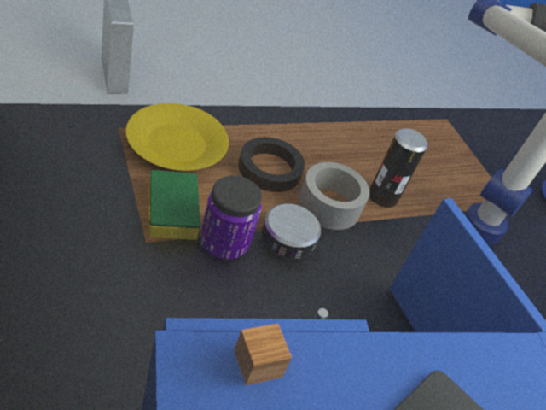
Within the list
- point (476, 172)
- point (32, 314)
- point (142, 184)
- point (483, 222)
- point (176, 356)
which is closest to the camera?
point (176, 356)

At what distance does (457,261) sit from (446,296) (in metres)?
0.055

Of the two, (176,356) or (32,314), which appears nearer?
(176,356)

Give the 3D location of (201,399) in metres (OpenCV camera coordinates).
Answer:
(-0.060, 0.162, 0.516)

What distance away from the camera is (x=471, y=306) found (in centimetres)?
75.4

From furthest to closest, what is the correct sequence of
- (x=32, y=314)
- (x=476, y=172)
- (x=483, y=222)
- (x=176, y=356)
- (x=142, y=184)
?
(x=476, y=172) > (x=483, y=222) > (x=142, y=184) > (x=32, y=314) > (x=176, y=356)

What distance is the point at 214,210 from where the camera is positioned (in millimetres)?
819

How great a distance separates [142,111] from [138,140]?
67 mm

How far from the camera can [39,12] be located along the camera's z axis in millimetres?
2491

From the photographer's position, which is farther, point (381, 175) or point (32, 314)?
point (381, 175)

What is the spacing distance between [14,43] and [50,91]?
316mm

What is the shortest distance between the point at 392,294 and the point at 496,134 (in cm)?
54.0

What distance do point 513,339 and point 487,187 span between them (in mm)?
382

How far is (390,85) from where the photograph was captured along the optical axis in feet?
8.952

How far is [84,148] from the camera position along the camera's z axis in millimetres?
965

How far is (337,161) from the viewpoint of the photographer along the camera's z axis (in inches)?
42.86

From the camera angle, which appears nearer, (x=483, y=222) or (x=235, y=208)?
(x=235, y=208)

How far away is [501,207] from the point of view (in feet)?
3.200

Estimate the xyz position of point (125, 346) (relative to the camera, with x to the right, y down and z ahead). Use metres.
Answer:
(-0.178, 0.170, 0.746)

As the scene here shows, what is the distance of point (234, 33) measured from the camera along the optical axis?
272.6 cm

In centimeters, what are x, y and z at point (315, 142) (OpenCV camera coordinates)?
(7.6, -11.3, 111.1)

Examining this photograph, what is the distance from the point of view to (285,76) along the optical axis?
258.5 cm

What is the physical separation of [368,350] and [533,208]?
67.2cm
